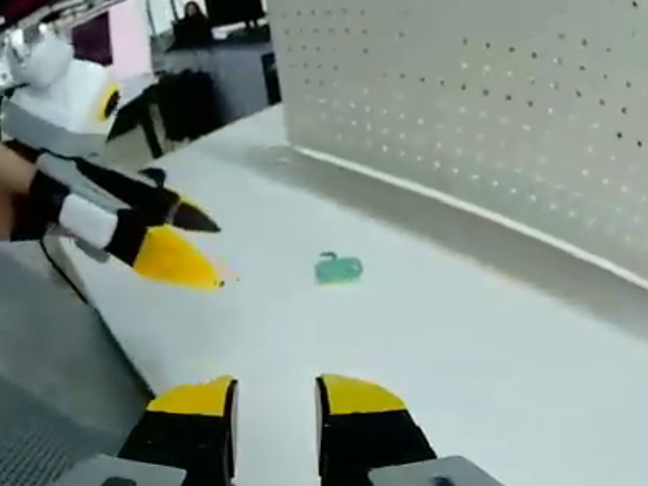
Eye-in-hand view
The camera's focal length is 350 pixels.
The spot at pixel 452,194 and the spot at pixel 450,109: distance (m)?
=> 0.109 meters
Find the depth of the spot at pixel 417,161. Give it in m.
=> 0.428 meters
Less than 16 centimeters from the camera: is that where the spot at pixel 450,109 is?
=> no
